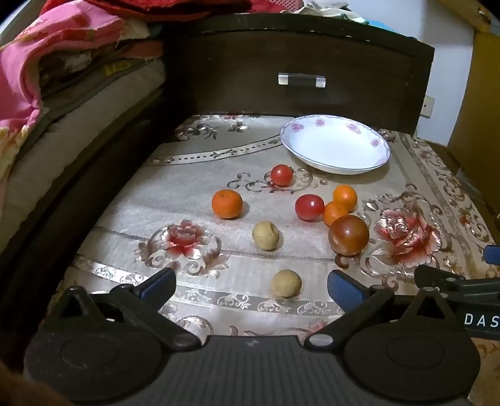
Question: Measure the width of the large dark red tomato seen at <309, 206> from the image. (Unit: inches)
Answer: 1.3in

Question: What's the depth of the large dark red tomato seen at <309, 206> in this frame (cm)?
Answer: 24.7cm

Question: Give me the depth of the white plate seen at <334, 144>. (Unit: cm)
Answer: 36.7cm

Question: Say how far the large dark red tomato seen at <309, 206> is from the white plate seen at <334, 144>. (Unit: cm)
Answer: 18.2cm

